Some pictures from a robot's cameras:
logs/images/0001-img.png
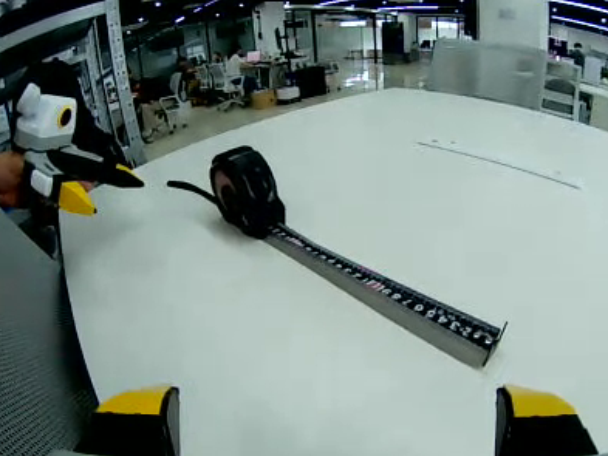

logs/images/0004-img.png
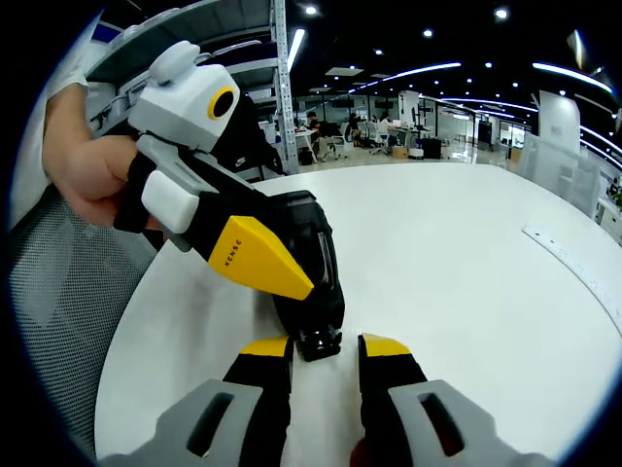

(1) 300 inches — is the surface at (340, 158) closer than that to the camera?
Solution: yes
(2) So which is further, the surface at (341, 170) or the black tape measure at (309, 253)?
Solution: the surface at (341, 170)
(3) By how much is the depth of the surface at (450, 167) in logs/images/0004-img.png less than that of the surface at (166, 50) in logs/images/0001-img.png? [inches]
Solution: 185.0 inches
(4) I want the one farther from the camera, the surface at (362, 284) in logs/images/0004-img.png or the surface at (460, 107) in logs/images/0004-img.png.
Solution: the surface at (460, 107) in logs/images/0004-img.png
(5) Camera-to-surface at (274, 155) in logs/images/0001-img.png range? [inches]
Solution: 22.6 inches
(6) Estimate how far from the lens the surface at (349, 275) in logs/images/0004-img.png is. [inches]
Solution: 7.5 inches
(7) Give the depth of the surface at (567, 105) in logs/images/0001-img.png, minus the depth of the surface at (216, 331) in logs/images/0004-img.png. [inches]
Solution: 68.2 inches
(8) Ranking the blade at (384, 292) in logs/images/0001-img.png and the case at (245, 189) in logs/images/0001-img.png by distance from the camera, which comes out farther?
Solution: the case
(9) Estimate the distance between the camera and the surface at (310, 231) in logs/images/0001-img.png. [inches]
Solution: 13.6 inches
